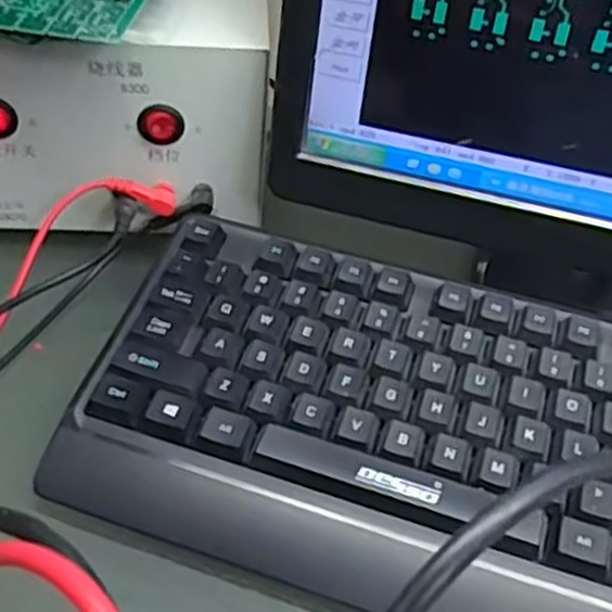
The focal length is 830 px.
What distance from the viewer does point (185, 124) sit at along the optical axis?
15.70 inches

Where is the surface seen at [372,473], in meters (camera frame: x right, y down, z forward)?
(0.026, 0.064, 0.320)

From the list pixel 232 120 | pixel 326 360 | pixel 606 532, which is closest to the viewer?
pixel 606 532

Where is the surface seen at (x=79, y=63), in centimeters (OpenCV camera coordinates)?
(-10.2, -10.9, 36.9)

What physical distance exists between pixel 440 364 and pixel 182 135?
16.6 cm

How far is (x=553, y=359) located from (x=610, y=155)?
328 mm

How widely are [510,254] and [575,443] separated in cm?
18.7

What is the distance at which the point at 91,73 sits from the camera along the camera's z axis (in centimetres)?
37.5

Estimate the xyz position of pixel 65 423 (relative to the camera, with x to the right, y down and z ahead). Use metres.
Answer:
(-0.099, 0.049, 0.338)

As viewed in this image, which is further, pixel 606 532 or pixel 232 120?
pixel 232 120

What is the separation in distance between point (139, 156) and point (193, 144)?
0.093 ft

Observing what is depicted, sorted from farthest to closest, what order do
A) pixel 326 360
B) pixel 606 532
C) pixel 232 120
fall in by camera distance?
1. pixel 232 120
2. pixel 326 360
3. pixel 606 532

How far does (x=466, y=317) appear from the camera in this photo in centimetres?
37.5

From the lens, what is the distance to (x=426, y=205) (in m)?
0.419

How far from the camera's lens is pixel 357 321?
371mm

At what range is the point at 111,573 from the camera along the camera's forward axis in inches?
12.25

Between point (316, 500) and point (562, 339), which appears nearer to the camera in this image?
point (316, 500)

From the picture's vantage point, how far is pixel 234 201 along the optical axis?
0.435 m

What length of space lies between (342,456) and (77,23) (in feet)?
0.670

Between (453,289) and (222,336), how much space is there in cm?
10.8

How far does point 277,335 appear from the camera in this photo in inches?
14.30

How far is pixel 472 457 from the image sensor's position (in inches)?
12.97

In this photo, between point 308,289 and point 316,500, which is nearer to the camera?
point 316,500
